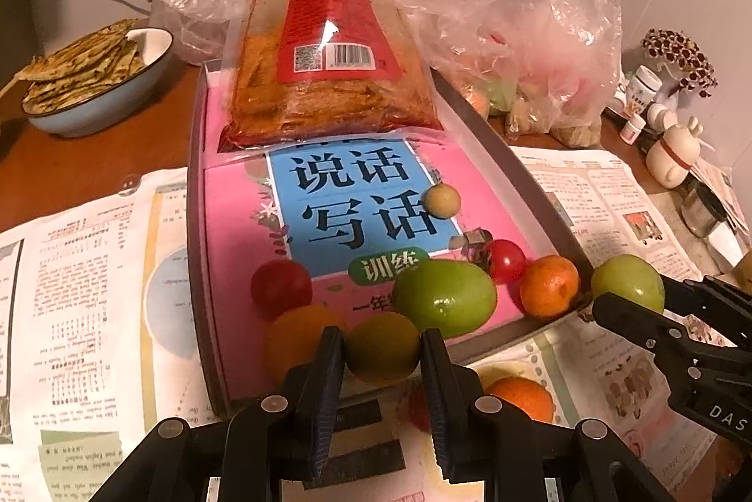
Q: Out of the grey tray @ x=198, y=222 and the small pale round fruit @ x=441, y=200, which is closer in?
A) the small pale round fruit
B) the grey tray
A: B)
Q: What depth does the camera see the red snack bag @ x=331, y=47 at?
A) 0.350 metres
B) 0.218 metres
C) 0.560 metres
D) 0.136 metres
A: B)
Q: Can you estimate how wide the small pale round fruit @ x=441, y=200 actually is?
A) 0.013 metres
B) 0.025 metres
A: B)
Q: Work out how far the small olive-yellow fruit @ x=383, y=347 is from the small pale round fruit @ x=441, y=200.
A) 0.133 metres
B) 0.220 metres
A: A)
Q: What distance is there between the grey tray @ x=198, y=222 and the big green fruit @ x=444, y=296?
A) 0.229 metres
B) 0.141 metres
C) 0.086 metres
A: B)
